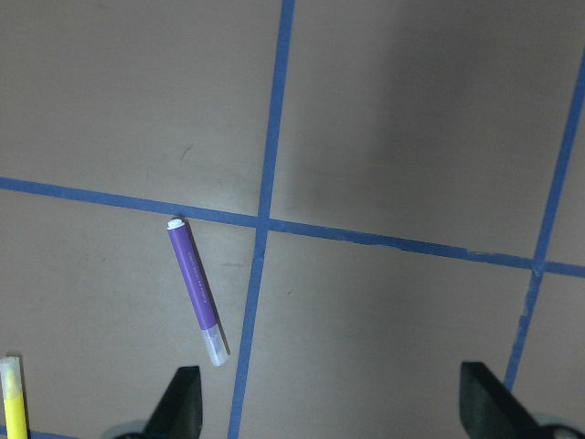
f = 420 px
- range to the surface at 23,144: 0.353 meters.
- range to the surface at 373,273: 0.368 meters.
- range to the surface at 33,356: 0.388 meters.
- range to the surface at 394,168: 0.351 meters.
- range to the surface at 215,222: 0.363 meters.
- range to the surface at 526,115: 0.341 meters.
